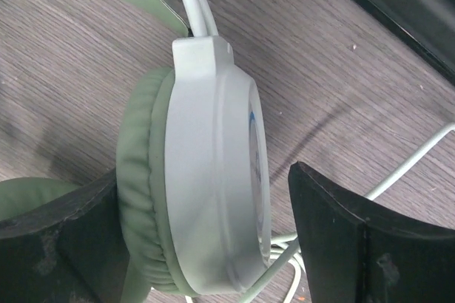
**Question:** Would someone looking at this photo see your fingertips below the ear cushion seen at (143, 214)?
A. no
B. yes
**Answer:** A. no

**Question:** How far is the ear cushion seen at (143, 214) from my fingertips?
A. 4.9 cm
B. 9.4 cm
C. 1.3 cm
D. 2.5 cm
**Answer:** A. 4.9 cm

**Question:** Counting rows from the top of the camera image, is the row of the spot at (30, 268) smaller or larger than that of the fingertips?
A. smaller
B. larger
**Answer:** B. larger

